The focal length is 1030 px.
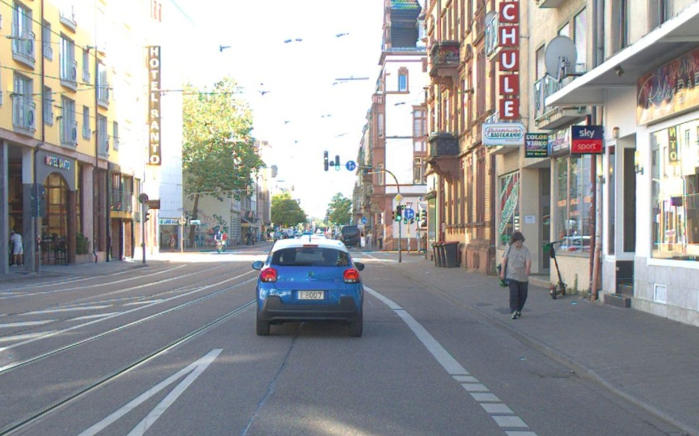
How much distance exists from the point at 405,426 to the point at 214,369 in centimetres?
379

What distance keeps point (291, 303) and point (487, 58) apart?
1982cm

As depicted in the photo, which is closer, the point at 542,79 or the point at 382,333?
the point at 382,333

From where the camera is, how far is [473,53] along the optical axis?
130 feet

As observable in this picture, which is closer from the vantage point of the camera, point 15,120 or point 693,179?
point 693,179

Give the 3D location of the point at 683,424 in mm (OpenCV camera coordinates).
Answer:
(2905, 1720, 8862)

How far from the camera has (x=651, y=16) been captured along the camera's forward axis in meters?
18.2

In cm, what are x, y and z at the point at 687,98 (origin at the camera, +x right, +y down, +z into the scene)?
(517, -174, 1571)

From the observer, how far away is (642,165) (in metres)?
18.5

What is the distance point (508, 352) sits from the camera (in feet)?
46.4

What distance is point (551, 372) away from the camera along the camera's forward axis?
12.5 metres

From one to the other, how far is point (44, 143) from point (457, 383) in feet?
120

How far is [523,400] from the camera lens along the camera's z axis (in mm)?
10092

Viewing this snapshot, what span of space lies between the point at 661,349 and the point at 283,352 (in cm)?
486

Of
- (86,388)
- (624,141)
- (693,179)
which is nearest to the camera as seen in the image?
(86,388)

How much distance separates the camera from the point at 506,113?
29255 mm

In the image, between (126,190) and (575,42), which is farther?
(126,190)

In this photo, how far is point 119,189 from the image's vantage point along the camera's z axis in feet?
198

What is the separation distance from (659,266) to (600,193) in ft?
12.7

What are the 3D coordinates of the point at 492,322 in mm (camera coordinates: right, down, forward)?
(2650, 1848, 18942)

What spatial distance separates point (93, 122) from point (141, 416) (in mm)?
46259

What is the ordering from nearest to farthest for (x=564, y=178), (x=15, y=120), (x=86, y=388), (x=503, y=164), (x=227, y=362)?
(x=86, y=388)
(x=227, y=362)
(x=564, y=178)
(x=503, y=164)
(x=15, y=120)

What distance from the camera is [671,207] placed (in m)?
16.9
